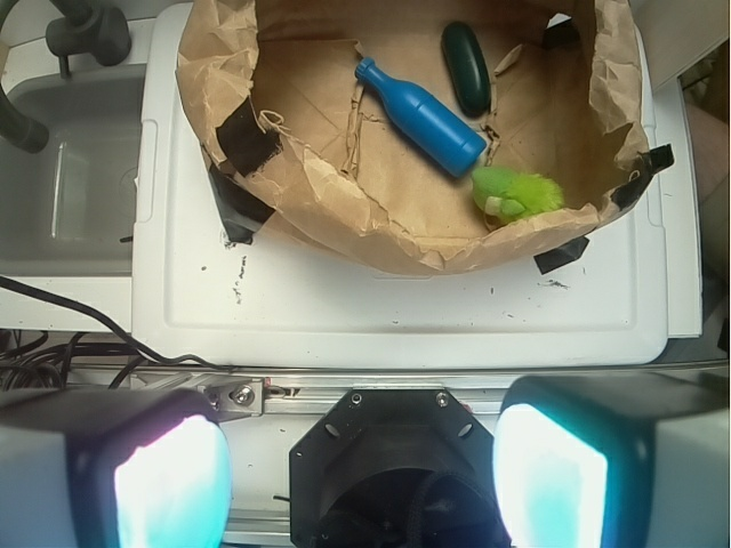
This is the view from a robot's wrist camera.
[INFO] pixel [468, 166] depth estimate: 0.26 m
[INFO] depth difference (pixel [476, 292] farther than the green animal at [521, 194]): 0.05 m
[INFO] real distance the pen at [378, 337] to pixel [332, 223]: not in view
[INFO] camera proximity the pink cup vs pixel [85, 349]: not visible
